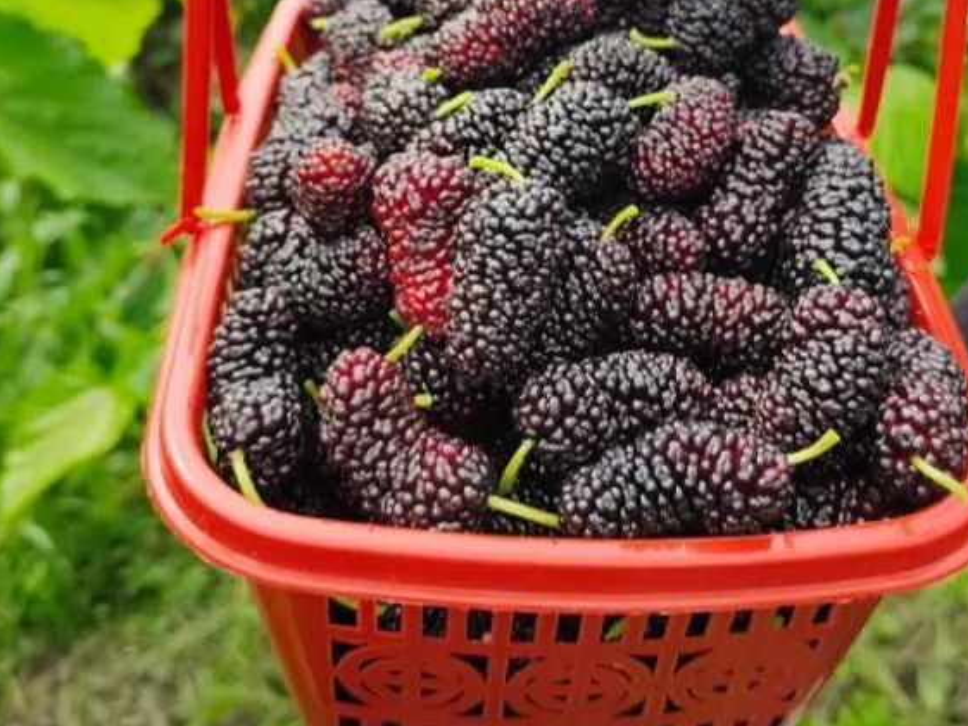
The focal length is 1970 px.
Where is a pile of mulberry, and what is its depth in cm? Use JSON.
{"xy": [575, 254], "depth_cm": 33.9}
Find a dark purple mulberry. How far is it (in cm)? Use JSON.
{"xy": [678, 487], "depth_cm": 30.7}
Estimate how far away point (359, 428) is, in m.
0.330
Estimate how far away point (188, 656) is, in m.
0.497
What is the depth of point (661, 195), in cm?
36.1
